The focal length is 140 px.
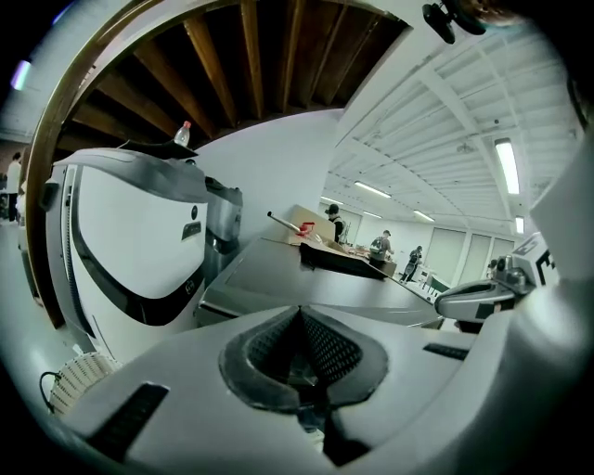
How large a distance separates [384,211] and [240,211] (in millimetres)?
5215

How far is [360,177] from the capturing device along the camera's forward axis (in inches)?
135.92

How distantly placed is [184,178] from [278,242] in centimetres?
46.0

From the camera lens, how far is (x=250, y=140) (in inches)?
50.67

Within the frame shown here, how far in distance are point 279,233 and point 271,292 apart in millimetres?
1402

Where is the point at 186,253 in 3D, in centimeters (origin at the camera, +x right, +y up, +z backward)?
(-39.9, -5.9, -42.1)

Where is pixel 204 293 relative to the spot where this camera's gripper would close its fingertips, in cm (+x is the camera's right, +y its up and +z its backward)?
(-14.3, -2.8, -6.3)

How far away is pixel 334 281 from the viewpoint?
35.8cm

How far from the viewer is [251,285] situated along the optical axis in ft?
0.771

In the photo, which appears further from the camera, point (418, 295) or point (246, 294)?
point (418, 295)

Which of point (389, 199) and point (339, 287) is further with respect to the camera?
point (389, 199)

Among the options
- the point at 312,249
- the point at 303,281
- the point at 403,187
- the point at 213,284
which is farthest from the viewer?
the point at 403,187

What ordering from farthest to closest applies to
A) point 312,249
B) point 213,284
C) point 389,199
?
point 389,199
point 312,249
point 213,284

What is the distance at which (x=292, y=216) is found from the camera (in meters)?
1.513

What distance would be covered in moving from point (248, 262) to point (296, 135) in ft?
5.197

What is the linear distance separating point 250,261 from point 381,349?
342mm

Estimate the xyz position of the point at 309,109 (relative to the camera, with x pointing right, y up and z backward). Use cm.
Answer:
(13.0, 145.1, -126.5)

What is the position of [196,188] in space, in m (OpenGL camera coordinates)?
(-0.371, 0.177, -0.430)

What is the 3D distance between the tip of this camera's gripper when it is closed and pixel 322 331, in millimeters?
40

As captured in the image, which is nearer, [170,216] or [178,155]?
[170,216]

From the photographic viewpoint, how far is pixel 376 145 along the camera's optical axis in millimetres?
1992

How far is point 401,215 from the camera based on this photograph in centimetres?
458.2

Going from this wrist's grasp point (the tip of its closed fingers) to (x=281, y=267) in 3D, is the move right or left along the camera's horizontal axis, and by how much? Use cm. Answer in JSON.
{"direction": "left", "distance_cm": 5.1}

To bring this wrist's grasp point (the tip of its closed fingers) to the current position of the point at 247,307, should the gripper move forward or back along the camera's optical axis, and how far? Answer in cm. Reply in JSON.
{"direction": "forward", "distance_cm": 6.5}

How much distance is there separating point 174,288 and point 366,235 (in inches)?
224.09

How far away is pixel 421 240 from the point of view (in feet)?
14.266

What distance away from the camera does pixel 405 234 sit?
4.739 meters
